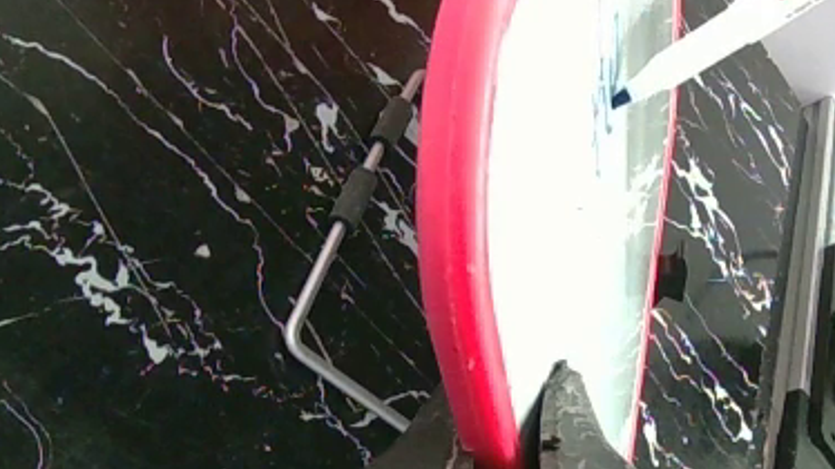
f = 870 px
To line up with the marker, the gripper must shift right.
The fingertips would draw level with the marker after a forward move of 9 centimetres.
